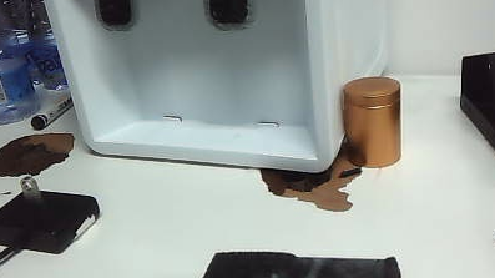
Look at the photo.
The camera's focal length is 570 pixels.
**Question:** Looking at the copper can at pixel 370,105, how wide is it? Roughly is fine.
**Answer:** 4 centimeters.

